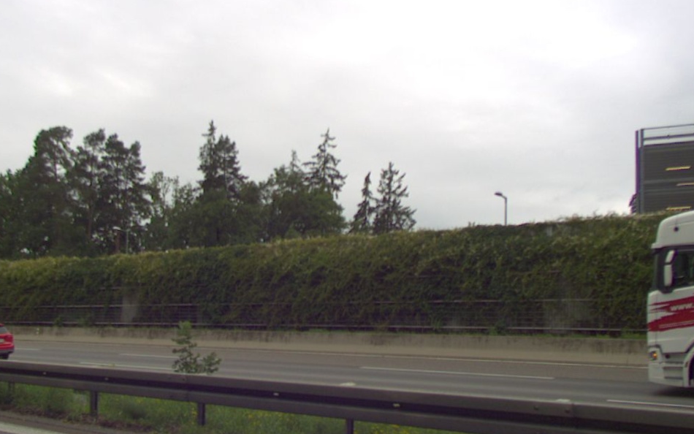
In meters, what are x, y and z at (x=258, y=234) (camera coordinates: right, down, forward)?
(-8.49, 1.57, 69.07)

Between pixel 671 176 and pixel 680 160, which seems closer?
pixel 680 160

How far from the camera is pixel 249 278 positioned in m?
35.0

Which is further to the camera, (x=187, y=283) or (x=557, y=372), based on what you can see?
(x=187, y=283)

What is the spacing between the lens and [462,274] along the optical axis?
28.8 metres

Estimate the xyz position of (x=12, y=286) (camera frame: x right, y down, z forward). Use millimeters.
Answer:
(-22030, 4347, 45588)

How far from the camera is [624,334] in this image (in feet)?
83.3

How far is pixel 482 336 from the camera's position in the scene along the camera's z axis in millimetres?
28469

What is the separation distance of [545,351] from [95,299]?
27212 mm

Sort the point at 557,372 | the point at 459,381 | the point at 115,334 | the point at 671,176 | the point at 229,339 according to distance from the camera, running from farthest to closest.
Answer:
the point at 671,176 > the point at 115,334 > the point at 229,339 > the point at 557,372 > the point at 459,381

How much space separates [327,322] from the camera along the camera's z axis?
32056 millimetres

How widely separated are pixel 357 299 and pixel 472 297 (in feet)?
17.3

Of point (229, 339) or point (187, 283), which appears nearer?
point (229, 339)

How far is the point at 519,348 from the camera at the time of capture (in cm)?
2541

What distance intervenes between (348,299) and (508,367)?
8853mm

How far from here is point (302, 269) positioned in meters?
33.2

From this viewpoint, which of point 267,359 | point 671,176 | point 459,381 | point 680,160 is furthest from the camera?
point 671,176

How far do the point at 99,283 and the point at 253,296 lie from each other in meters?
12.1

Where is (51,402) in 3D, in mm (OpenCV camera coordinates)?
(-3982, 2410, 9263)

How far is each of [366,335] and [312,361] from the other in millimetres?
3584

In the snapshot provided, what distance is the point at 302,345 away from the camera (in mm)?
30399

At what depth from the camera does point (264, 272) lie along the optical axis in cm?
3408

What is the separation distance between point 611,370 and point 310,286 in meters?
13.6
